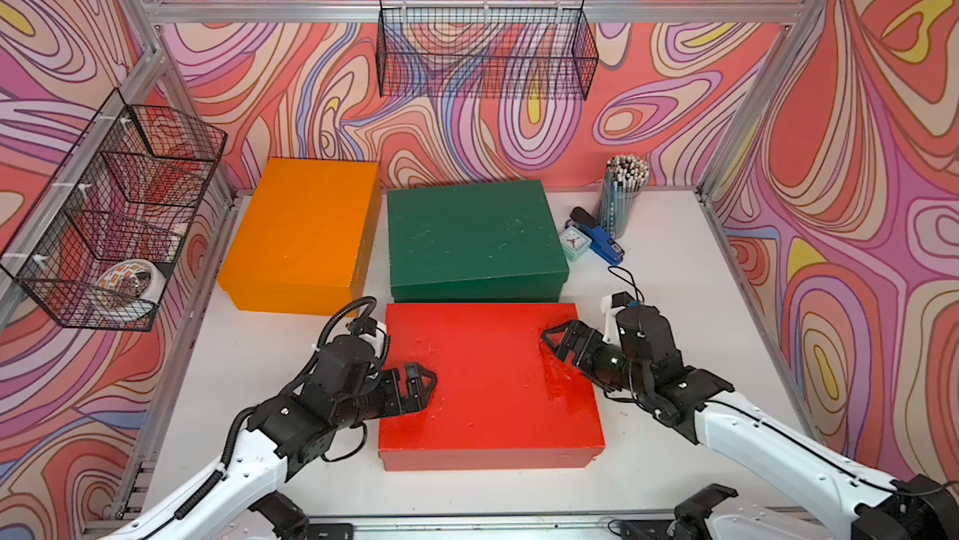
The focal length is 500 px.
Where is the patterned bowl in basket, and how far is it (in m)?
(125, 292), 0.706 m
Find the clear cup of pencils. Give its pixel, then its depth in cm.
(626, 175), 100.7 cm
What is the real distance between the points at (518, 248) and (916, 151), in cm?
60.0
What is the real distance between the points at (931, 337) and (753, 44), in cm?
59.2
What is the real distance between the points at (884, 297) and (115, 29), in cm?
131.3
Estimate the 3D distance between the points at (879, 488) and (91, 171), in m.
1.004
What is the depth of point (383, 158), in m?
1.197
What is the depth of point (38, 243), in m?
0.640
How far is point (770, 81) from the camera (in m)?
1.004
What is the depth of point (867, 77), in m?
0.790
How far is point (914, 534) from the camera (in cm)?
45.6
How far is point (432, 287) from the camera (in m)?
0.925
